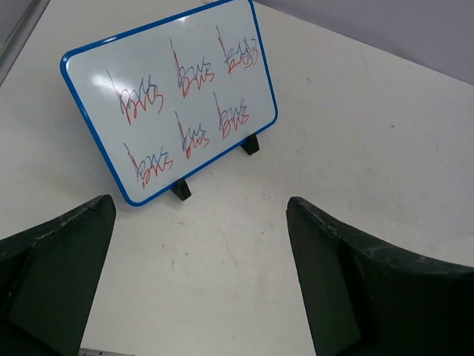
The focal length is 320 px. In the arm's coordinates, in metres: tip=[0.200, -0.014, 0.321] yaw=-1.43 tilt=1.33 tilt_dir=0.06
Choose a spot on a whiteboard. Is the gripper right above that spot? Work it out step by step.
Whiteboard: pixel (171, 92)
Going straight down, the gripper lands at: (139, 274)
Offset right in the image ≈ 0.011 m
Offset up in the image ≈ 0.226 m
Image right, in the arm's axes = (cos(yaw), sin(yaw)) = (cos(-1.43), sin(-1.43)) = (0.140, -0.990)
Image up, in the arm's axes = (-sin(yaw), cos(yaw)) = (0.990, 0.140)
Move = offset right × image right + offset up × image up = 0.011 × (0.140, -0.990) + 0.226 × (0.990, 0.140) = (0.225, 0.021) m
Target = tip + move = (0.200, -0.014) + (0.225, 0.021) = (0.425, 0.007) m
Length of the move = √(0.225² + 0.021²) = 0.226 m
Lined up (within 0.02 m)? 0.226 ≥ 0.02, so no
